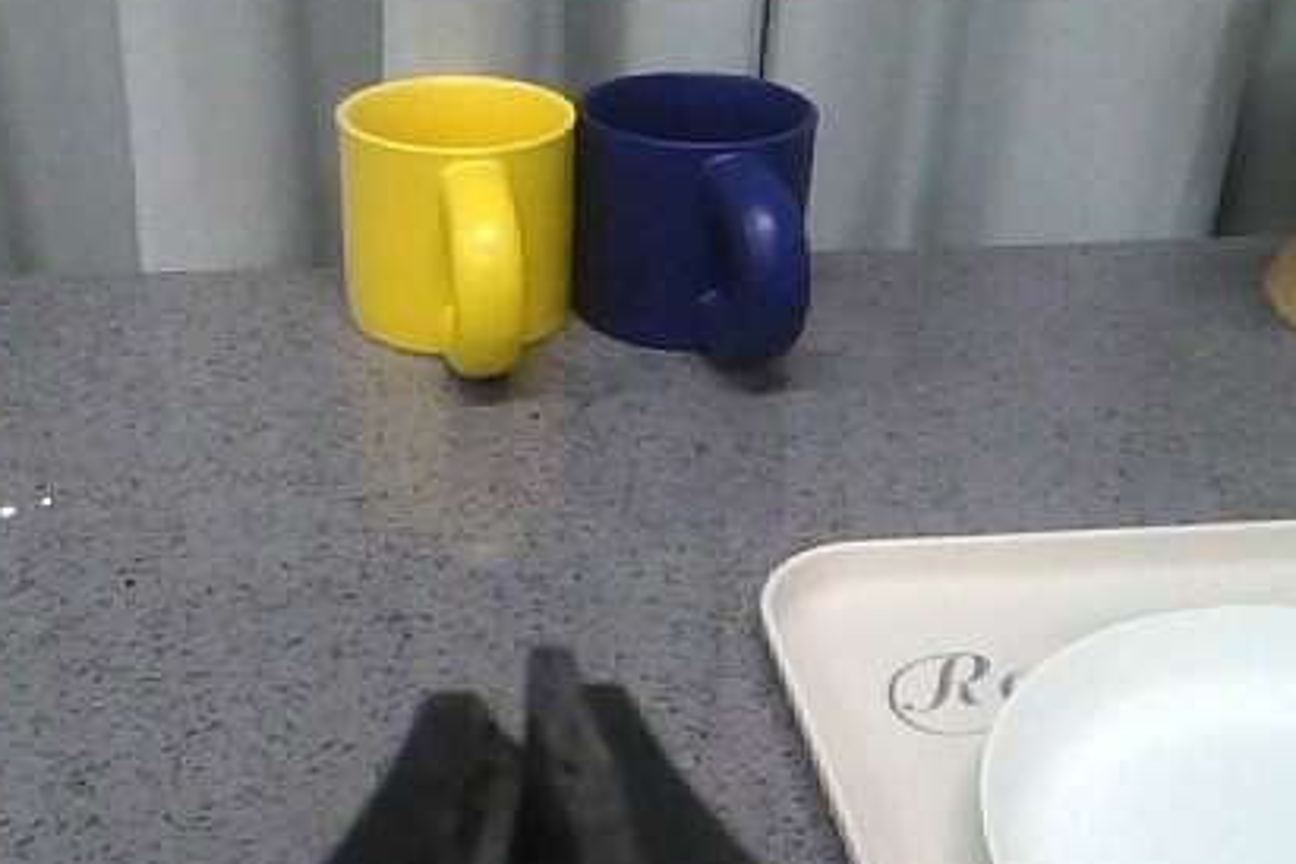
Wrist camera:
[INFO] estimated width of the yellow mug located at (x=455, y=162): 3.3 inches
